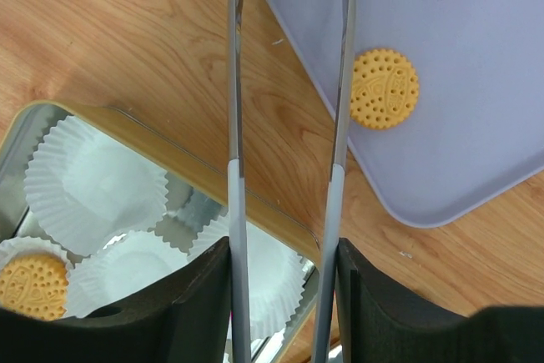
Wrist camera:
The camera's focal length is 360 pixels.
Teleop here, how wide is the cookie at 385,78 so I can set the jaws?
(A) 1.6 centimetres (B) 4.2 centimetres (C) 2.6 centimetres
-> (B)
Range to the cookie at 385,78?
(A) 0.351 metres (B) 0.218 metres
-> (B)
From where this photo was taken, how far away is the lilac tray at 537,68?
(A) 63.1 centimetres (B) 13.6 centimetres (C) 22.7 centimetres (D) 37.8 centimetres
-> (C)
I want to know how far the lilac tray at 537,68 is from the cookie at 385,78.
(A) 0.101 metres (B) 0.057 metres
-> (A)
